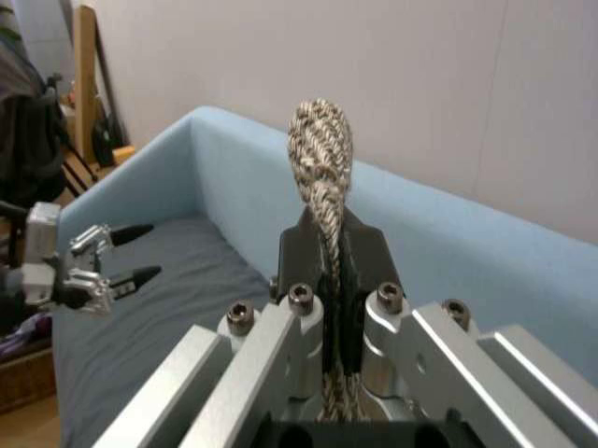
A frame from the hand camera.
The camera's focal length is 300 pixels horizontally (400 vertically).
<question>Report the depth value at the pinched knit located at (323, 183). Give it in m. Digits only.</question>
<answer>0.123</answer>
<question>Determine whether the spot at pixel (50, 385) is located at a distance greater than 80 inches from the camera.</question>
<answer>No.</answer>
